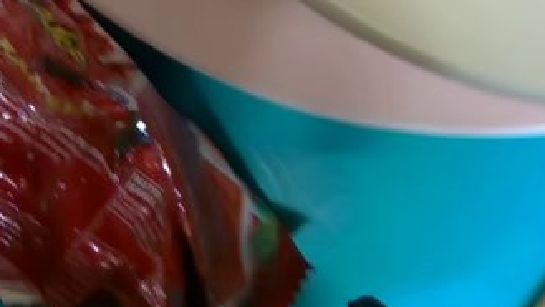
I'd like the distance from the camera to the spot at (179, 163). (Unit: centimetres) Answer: Looks like 10.0 cm.
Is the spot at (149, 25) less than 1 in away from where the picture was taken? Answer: nope
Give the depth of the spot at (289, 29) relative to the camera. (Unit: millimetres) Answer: Somewhere near 82 mm.
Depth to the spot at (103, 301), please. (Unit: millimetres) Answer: 87 mm or so.
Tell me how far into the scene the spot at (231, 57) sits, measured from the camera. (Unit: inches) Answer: The depth is 3.2 in.
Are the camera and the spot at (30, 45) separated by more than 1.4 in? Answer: yep
